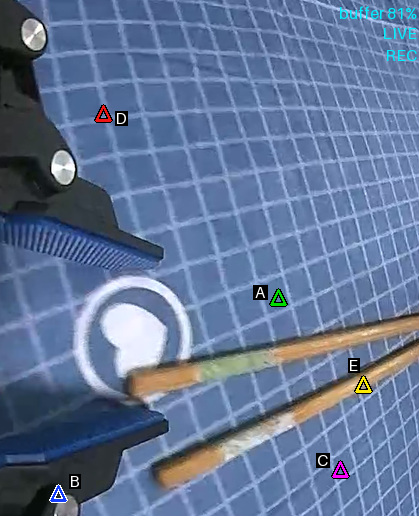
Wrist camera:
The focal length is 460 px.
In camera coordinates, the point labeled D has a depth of 5.3 inches.
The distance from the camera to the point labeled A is 6.4 inches.
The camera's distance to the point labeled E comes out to 7.0 inches.
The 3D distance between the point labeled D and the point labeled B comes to 4.3 inches.
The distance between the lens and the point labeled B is 2.6 inches.
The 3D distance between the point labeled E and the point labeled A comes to 2.2 inches.
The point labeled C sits 6.5 inches from the camera.
